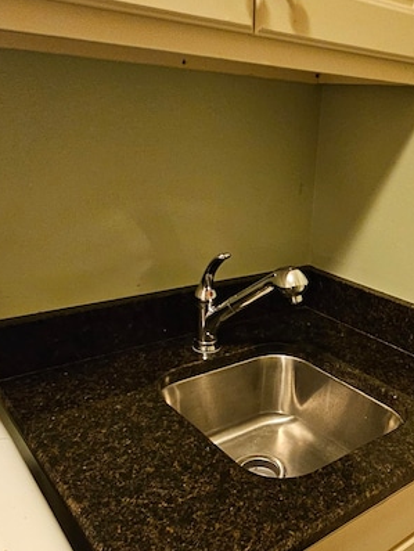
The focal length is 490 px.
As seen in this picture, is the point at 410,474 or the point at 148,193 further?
the point at 148,193

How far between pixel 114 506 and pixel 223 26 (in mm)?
656

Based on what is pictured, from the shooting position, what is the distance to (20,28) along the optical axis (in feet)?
2.19

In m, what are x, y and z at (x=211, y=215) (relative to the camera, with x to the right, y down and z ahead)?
(0.02, -0.12, 1.19)

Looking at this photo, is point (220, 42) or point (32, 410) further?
point (32, 410)

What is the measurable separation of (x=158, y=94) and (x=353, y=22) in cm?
41

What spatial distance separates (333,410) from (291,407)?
0.42 feet

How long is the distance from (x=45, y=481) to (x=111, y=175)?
62cm

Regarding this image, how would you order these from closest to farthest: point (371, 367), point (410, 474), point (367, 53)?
point (410, 474) → point (367, 53) → point (371, 367)

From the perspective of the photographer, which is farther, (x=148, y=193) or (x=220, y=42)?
(x=148, y=193)

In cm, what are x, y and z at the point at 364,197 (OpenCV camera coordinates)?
(38, -17, 119)

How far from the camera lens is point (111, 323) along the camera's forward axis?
43.1 inches

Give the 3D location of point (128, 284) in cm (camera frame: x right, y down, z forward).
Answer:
(-16, 3, 112)

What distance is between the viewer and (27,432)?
833 millimetres

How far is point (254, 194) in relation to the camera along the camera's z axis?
1239mm

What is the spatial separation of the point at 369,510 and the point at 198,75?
897 millimetres

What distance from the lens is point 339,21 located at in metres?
0.81

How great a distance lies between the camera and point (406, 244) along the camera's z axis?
1.09 m

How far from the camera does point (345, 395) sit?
101 centimetres

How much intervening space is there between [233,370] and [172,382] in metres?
0.16

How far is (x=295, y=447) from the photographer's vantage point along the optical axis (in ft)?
3.51

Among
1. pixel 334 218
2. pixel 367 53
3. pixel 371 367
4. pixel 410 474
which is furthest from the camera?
pixel 334 218

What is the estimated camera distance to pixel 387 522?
742mm
